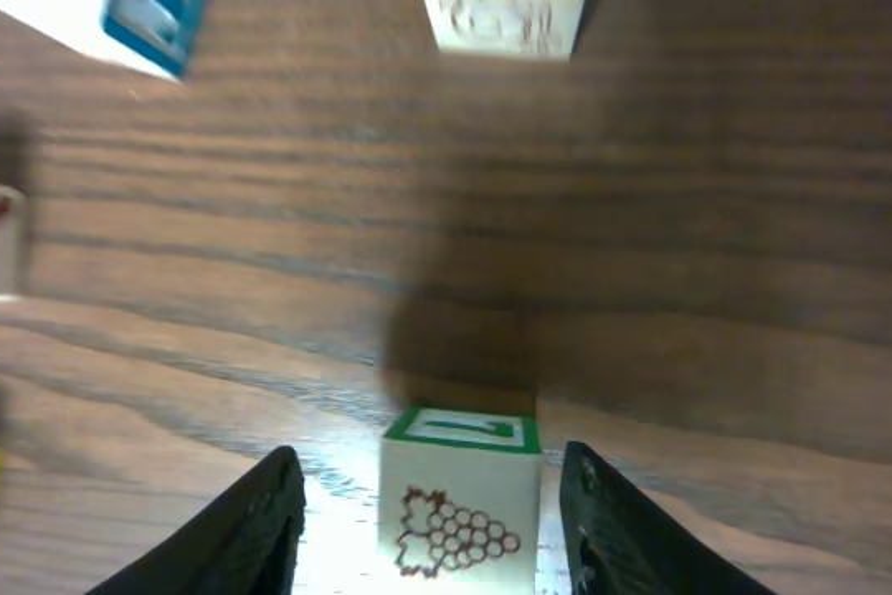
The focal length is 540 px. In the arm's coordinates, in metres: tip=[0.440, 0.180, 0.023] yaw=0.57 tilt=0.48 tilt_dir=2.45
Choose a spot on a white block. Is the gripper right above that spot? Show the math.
White block: pixel (498, 27)
Where the gripper would land: (420, 490)
Gap right in the image ≈ 0.014 m
Gap up in the image ≈ 0.090 m
Image right, in the arm's axes = (cos(yaw), sin(yaw)) = (cos(0.57), sin(0.57)) = (0.842, 0.540)
Image up, in the arm's axes = (-sin(yaw), cos(yaw)) = (-0.540, 0.842)
Move = gap right × image right + gap up × image up = 0.014 × (0.842, 0.540) + 0.090 × (-0.540, 0.842) = (-0.037, 0.083) m
New position = tip + move = (0.440, 0.180) + (-0.037, 0.083) = (0.403, 0.263) m
Length of the move = √((-0.037)² + 0.083²) = 0.091 m
Lined up (within 0.02 m)? 0.091 ≥ 0.02, so no
